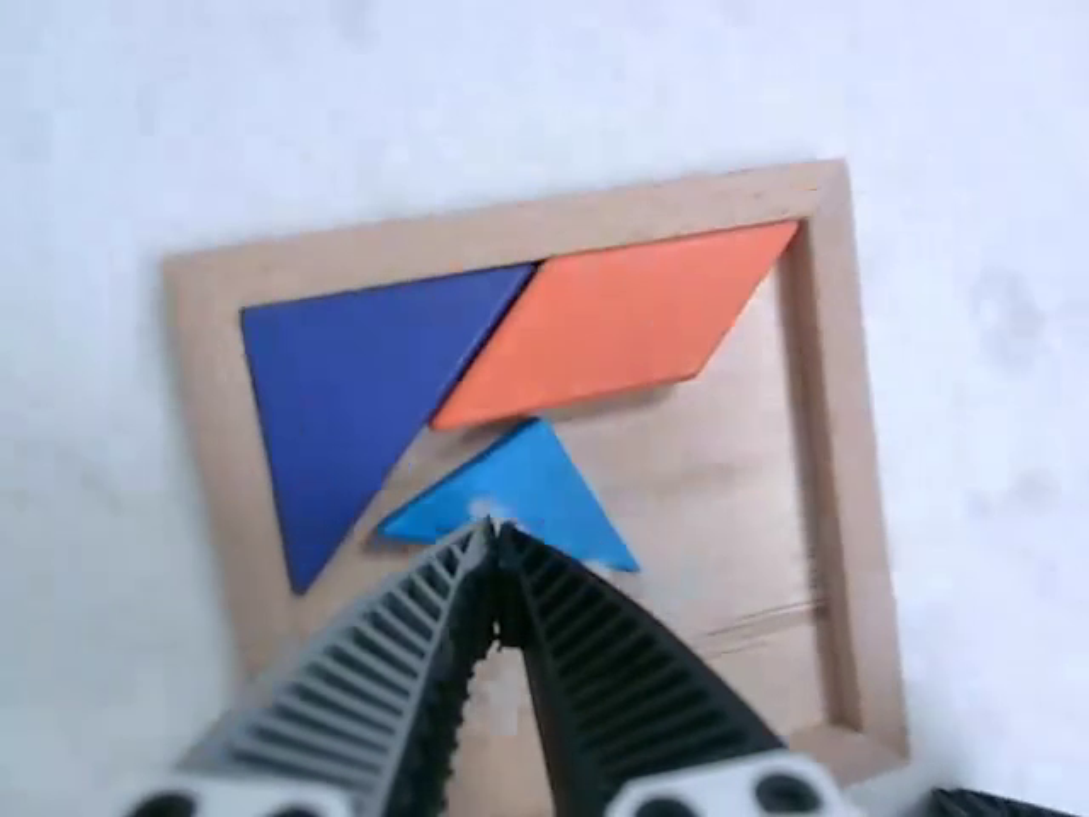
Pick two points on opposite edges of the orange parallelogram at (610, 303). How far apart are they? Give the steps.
Actual size ≈ 2.5 cm
Edges: (600, 251), (628, 390)
Size in pixels = sqrt((628 - 600)^2 + (390 - 251)^2) = 142 px
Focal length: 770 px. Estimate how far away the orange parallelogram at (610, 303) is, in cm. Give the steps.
Distance = focal length * actual size / size in pixels = 770 * 2.5 / 142 = 13.6 cm
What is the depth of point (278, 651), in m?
0.130
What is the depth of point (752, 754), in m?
0.080
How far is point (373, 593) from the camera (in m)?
0.104
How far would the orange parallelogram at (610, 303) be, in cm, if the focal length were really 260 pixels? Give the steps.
Distance = focal length * actual size / size in pixels = 260 * 2.5 / 142 = 4.6 cm
